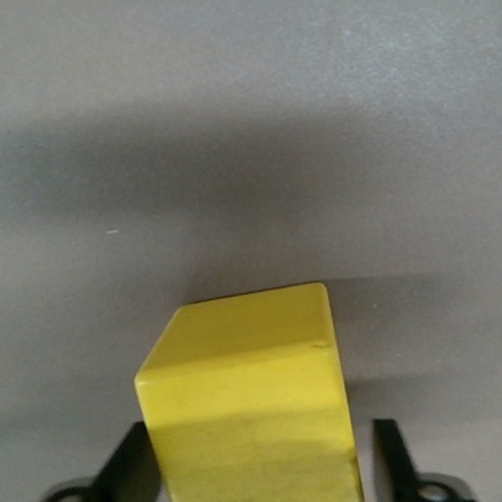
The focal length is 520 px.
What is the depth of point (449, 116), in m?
0.150
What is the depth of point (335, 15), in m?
0.143
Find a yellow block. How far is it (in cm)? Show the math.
Pixel: (240, 391)
Endpoints: (149, 430), (345, 394)
Size in pixels = √((345 - 149)² + (430 - 394)²) = 199 px
Real size ≈ 4.8 cm
Distance from the camera = focal length × real size / size in pixels = 520 × 4.8 / 199 = 12.5 cm
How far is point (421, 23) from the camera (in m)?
0.144
